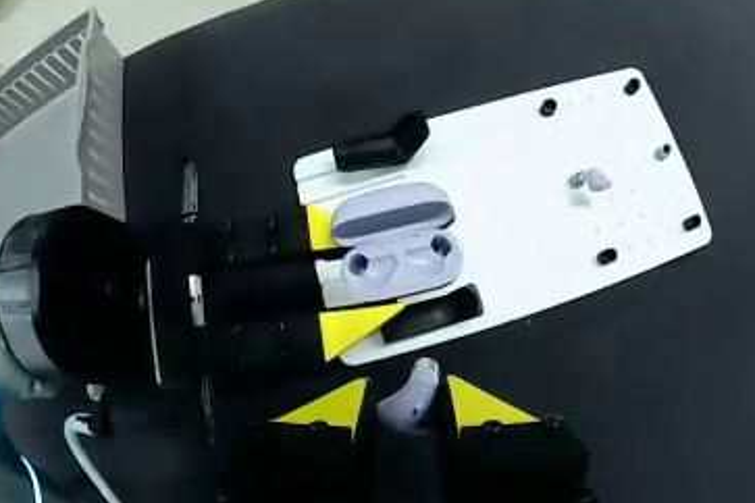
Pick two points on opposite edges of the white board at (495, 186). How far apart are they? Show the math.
Real size ≈ 15.6 cm
Endpoints: (472, 109), (533, 312)
Size in the image = √((533 − 472)² + (312 − 109)²) = 212 px
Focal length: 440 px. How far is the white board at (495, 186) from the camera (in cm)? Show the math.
Distance from the camera = focal length × real size / size in the image = 440 × 15.6 / 212 = 32.4 cm
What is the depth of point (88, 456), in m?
0.277
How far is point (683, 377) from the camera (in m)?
0.278
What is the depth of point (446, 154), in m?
0.319
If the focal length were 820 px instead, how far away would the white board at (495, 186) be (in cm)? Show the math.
Distance from the camera = focal length × real size / size in the image = 820 × 15.6 / 212 = 60.3 cm
